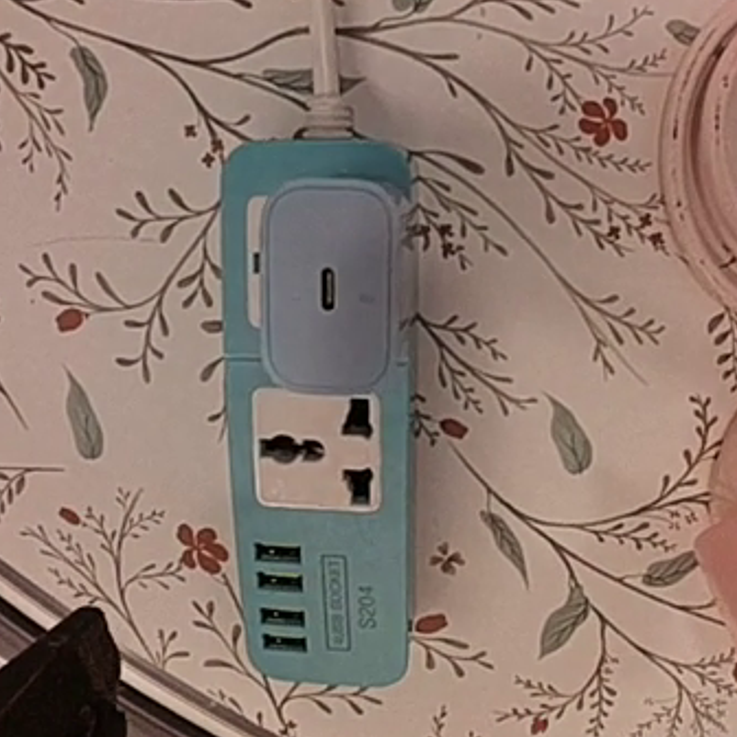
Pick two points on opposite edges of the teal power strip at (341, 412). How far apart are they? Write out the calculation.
True size: about 4.8 cm
Edge pixels: (226, 414), (408, 412)
Apparent size = sqrt((408 - 226)^2 + (414 - 412)^2) = 182 px
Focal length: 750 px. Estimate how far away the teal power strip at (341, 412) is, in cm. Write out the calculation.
Depth = focal length * true size / apparent size = 750 * 4.8 / 182 = 19.8 cm
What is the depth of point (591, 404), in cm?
21.9
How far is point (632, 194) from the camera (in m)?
0.211
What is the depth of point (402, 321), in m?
0.186
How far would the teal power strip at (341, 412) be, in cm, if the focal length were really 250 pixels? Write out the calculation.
Depth = focal length * true size / apparent size = 250 * 4.8 / 182 = 6.6 cm
